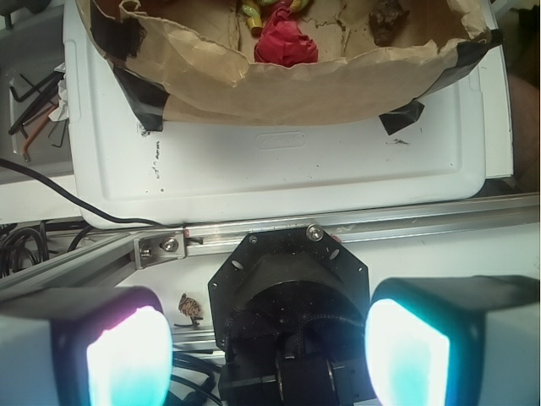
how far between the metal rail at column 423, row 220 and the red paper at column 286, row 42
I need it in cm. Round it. 21 centimetres
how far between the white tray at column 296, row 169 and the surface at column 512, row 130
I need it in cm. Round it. 23 centimetres
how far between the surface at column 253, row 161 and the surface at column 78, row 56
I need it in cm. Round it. 22 centimetres
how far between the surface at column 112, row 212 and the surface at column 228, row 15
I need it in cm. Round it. 23 centimetres
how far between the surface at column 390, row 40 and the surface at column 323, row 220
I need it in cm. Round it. 19 centimetres
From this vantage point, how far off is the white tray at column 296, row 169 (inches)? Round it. 11 inches
